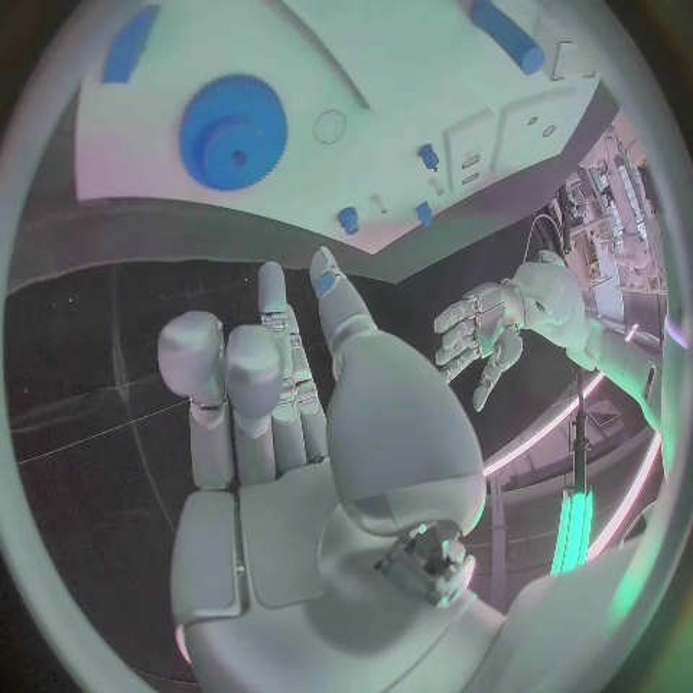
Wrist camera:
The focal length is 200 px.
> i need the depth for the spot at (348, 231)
Looking through the camera, the spot at (348, 231) is about 8.2 inches away.
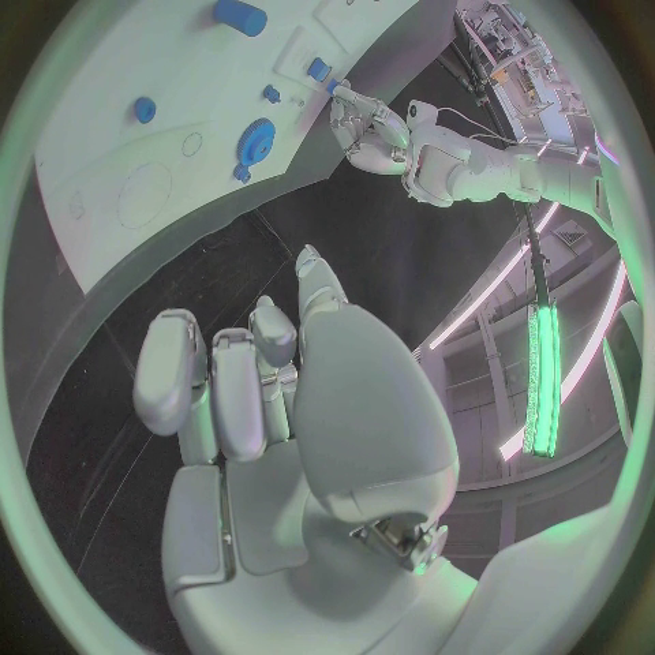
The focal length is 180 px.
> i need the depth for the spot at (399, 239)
Looking through the camera, the spot at (399, 239) is about 37.0 inches away.
